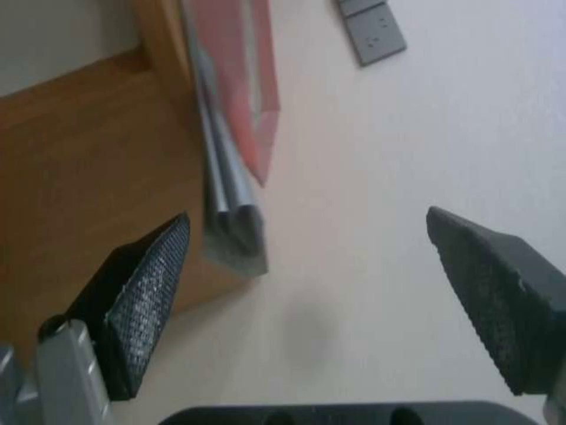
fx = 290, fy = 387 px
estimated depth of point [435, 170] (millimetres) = 458
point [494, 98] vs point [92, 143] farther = point [494, 98]
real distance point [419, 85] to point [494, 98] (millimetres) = 126
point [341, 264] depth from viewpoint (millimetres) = 428
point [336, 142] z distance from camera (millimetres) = 482
